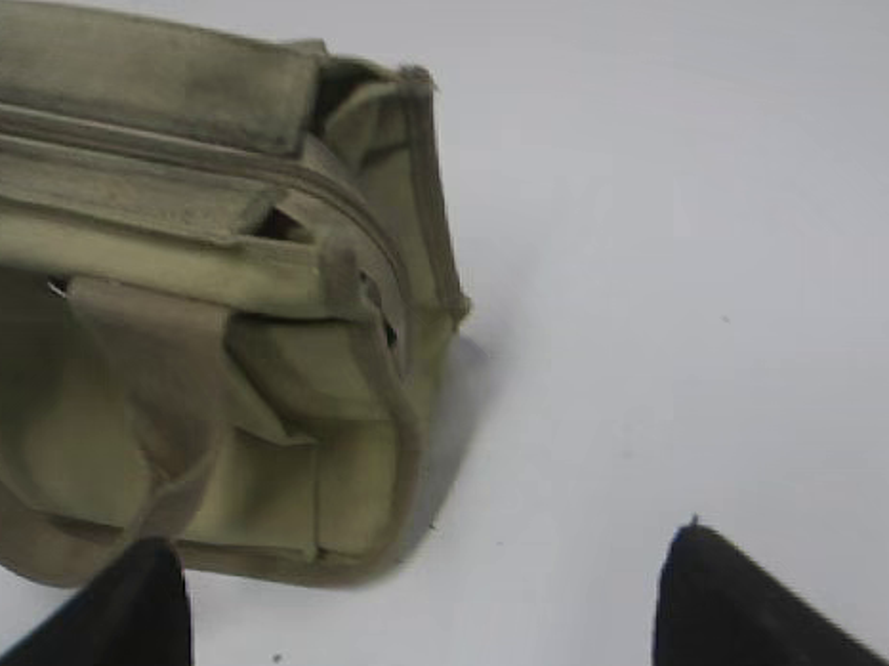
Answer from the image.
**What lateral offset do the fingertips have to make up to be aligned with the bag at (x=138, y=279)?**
Left 7.8 centimeters.

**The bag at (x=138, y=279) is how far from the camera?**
About 26.7 centimeters.

